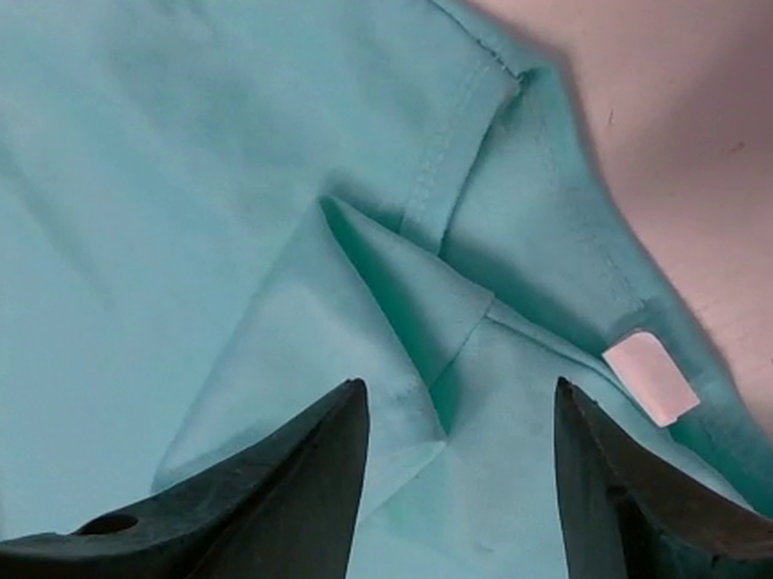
Input: What's the depth to the white label?
(1) 2 centimetres
(2) 5 centimetres
(3) 19 centimetres
(4) 10 centimetres
Output: 3
Input: I need the length of the white label.
(1) 1 centimetre
(2) 3 centimetres
Output: 2
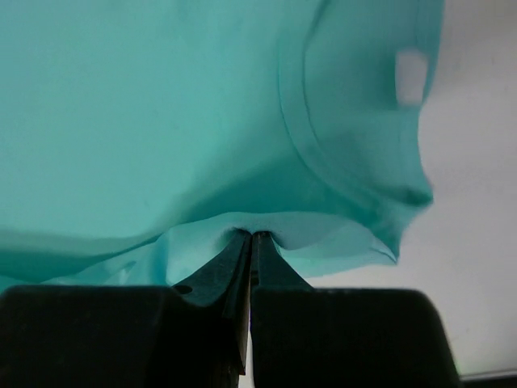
Input: What's the depth to the collar?
(1) 97 centimetres
(2) 20 centimetres
(3) 44 centimetres
Output: 2
Input: I need the length of the small white neck label.
(1) 3 centimetres
(2) 5 centimetres
(3) 8 centimetres
(4) 2 centimetres
Output: 1
